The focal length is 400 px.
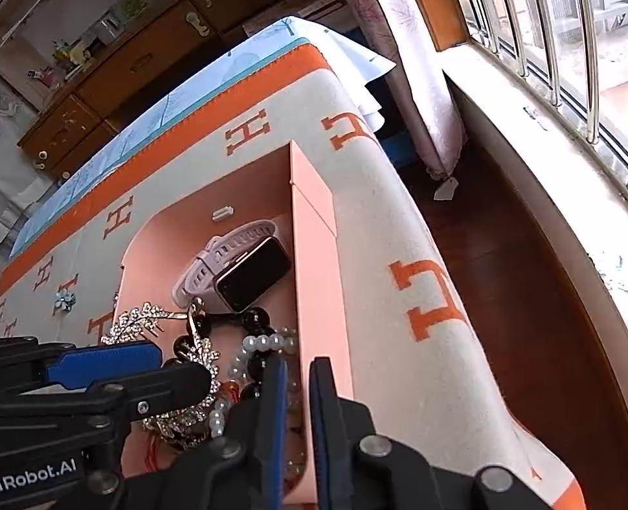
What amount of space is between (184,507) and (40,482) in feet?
0.149

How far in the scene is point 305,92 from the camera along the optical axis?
1.093ft

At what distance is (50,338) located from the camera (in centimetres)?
34.6

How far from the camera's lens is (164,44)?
1.009 m

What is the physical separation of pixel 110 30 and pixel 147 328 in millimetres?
1269

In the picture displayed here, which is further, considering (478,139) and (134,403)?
(478,139)

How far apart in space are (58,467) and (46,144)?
1.485 m

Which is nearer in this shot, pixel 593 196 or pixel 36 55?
pixel 593 196

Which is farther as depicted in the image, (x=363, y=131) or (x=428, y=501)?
(x=363, y=131)

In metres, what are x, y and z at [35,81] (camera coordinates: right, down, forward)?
(-1.165, -0.750, 1.250)

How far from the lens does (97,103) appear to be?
1104 millimetres

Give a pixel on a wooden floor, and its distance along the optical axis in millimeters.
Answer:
(502, 273), 798 millimeters

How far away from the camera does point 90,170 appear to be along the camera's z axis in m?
0.562

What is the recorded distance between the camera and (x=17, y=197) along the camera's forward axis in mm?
1196

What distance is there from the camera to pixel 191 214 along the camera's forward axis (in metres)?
0.249

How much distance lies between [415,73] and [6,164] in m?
1.458

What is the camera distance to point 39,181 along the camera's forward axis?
4.197ft

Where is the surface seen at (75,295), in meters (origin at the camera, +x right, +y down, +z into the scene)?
(-0.248, 0.041, 0.358)
